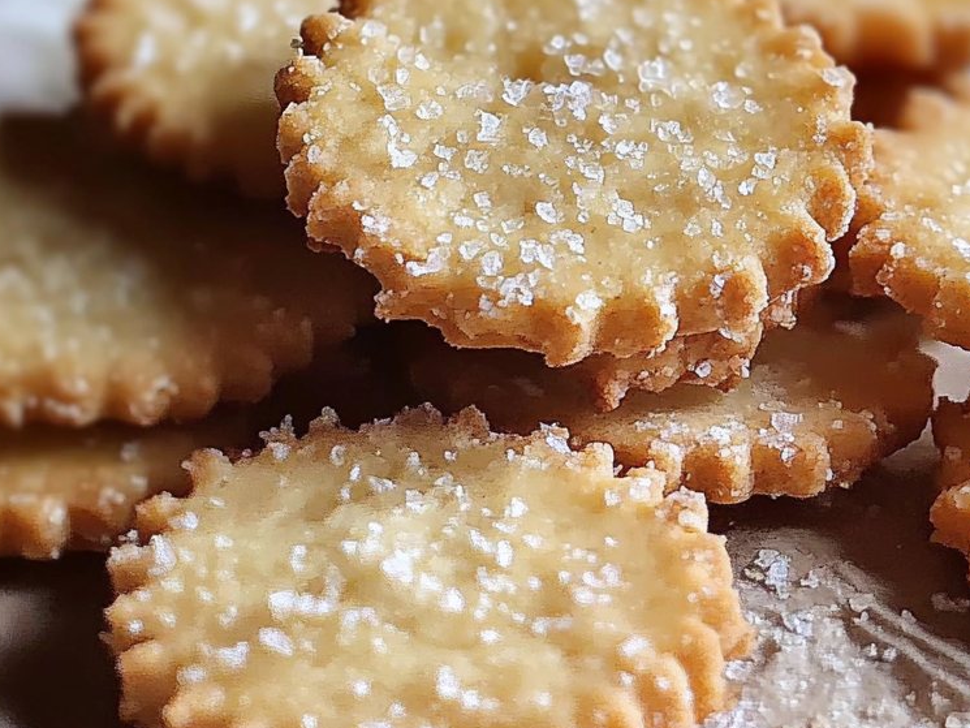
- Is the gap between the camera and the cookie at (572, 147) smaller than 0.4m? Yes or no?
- yes
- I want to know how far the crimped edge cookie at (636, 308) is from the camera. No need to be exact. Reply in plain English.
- It's about 0.25m away.
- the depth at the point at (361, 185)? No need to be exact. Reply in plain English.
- I'd estimate 0.26m.
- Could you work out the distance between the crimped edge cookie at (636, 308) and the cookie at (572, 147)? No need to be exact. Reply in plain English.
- It's about 0.02m.
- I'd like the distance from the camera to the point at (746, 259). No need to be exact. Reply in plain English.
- It's about 0.25m away.
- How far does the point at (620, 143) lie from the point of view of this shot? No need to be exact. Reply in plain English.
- That's 0.26m.
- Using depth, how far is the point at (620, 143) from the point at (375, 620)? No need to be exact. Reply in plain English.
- Looks like 0.05m.
